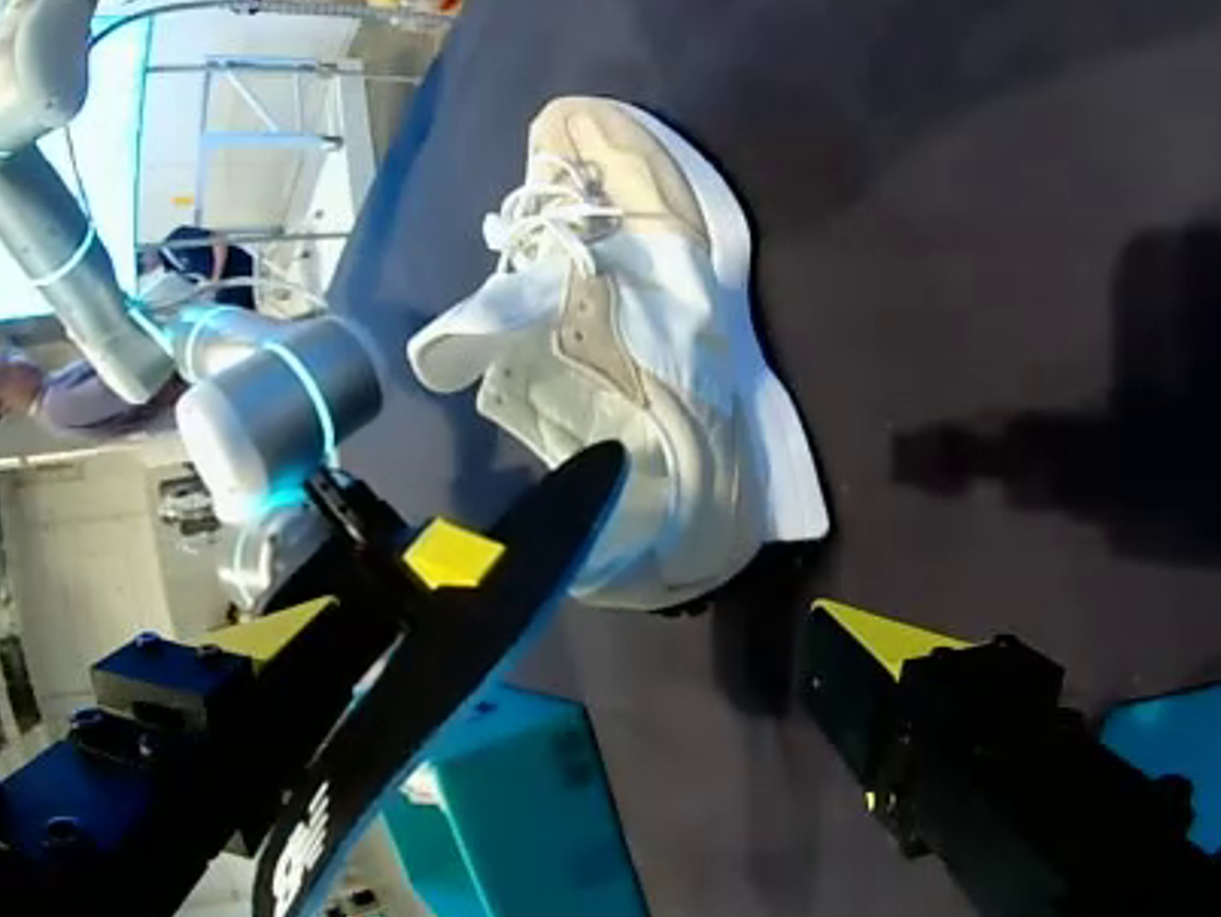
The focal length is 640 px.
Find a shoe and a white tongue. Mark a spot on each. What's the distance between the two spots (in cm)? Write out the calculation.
Shoe: pixel (605, 332), depth ≈ 26.5 cm
White tongue: pixel (466, 338), depth ≈ 26.7 cm
Gap in the image plane ≈ 5.8 cm
Depth gap = 26.7 − 26.5 = 0.2 cm
Distance = √(gap in the image plane² + depth gap²) = √(5.8² + 0.2²) = 5.8 cm
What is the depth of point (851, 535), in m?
0.276
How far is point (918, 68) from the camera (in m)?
0.223
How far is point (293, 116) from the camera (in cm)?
326.3
